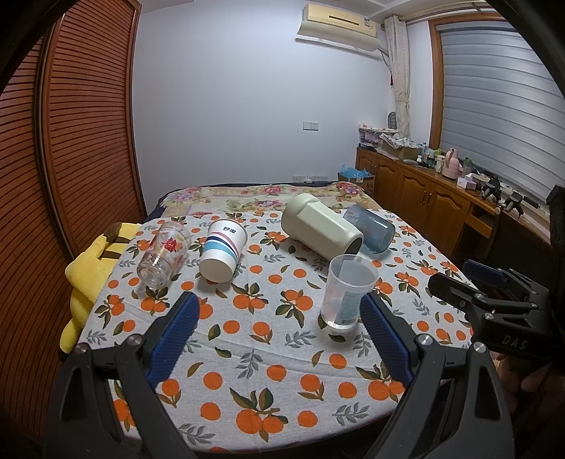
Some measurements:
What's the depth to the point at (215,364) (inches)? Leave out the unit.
7.7
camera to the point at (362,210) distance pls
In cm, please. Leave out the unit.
41.8
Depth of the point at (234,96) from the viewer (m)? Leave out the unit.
1.759
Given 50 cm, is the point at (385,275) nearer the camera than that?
yes
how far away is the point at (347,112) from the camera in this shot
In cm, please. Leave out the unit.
204.4
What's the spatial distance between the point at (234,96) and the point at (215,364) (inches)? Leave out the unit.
85.9
